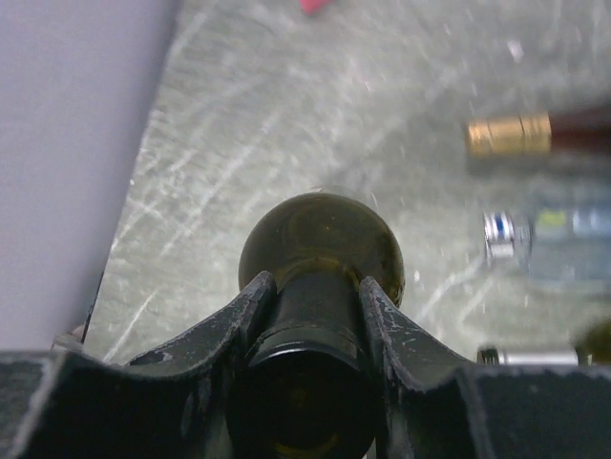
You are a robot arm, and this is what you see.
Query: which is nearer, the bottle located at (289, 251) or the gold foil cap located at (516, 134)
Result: The bottle.
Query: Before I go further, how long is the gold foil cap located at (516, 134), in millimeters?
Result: 63mm.
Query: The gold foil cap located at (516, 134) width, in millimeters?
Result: 28mm.
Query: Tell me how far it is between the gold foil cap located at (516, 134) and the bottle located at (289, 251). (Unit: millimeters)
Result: 237mm.
